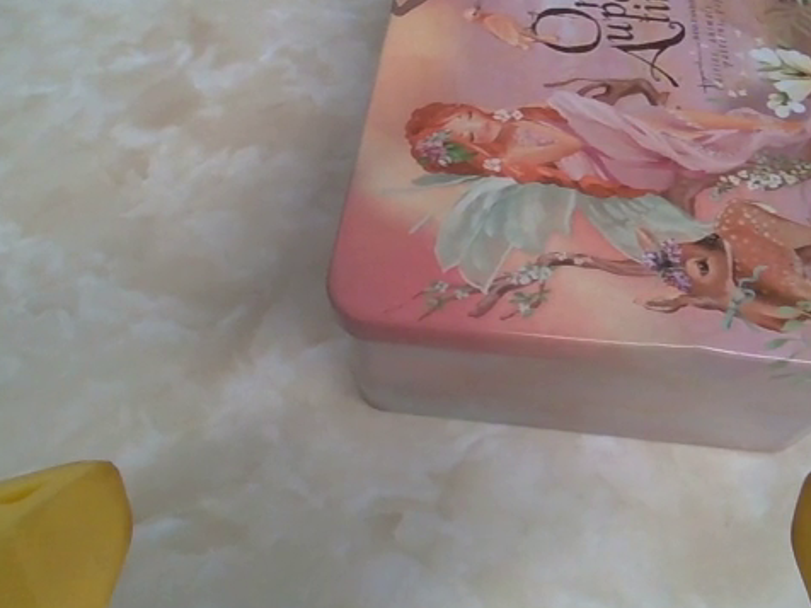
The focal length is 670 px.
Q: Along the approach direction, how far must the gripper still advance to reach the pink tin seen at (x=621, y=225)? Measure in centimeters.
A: 12.4
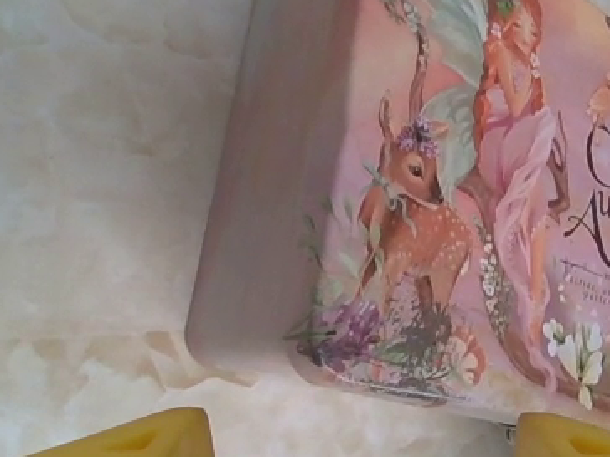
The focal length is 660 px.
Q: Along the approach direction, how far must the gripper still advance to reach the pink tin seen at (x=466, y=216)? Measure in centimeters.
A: 12.6
